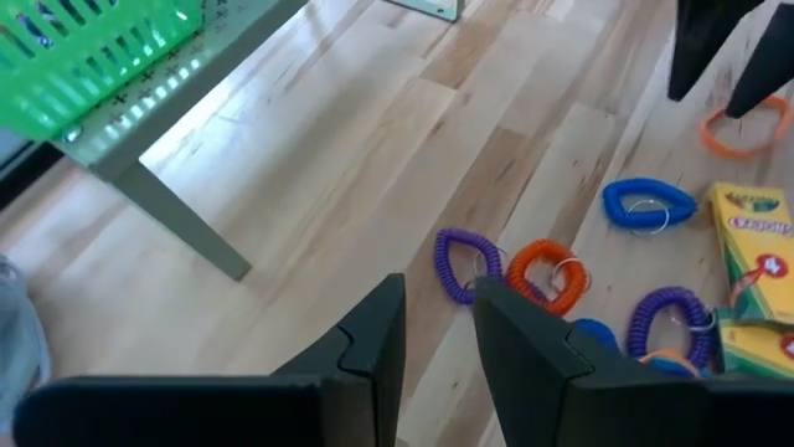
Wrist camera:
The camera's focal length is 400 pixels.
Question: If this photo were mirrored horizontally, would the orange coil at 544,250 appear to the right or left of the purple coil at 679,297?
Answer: Right

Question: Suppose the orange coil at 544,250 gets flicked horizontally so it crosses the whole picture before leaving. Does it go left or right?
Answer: Left

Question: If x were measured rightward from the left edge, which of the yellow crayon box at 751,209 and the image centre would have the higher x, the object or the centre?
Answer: The object

